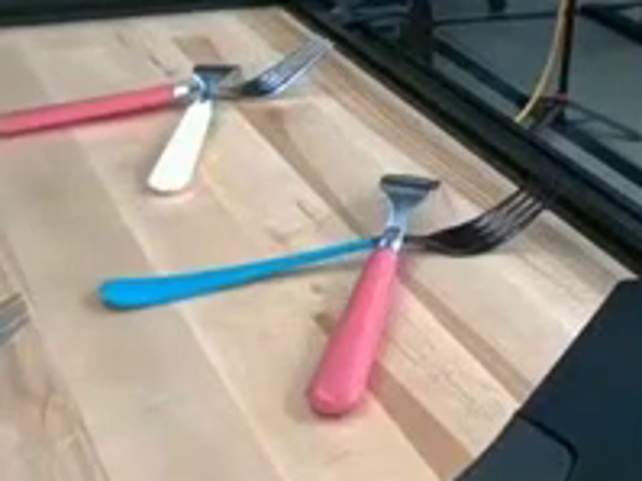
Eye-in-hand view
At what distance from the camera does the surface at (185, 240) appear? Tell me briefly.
Seen from the camera, the surface at (185, 240) lies at a depth of 48.7 cm.
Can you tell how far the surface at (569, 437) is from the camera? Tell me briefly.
Seen from the camera, the surface at (569, 437) lies at a depth of 7.0 cm.
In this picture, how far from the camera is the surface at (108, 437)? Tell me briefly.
The z-distance from the camera to the surface at (108, 437) is 37.0 cm.
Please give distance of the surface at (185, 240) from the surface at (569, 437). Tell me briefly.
The distance of the surface at (185, 240) from the surface at (569, 437) is about 42.3 cm.
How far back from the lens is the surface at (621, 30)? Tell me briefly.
From the viewpoint of this photo, the surface at (621, 30) is 362.2 cm away.
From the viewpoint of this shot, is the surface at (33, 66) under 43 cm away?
No.
